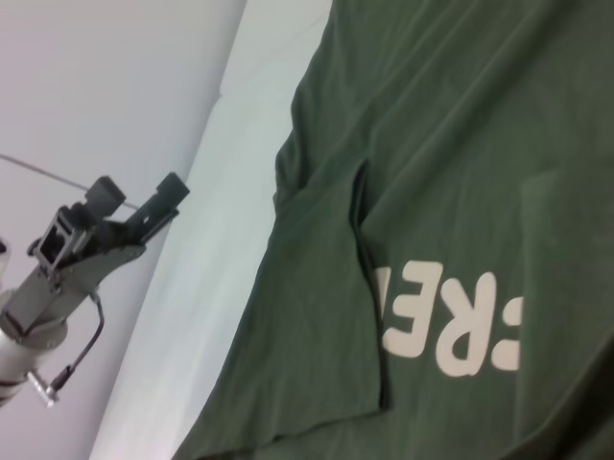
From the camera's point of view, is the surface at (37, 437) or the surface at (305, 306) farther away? The surface at (37, 437)
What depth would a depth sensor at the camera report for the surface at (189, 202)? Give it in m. 0.817 metres
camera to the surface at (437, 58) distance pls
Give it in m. 0.387 metres
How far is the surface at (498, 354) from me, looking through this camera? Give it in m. 0.262 metres
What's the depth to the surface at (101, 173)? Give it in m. 0.837 metres
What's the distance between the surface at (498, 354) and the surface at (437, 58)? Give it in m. 0.211 metres
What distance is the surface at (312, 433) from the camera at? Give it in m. 0.358 metres
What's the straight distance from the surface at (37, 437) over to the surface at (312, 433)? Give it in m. 0.580 metres
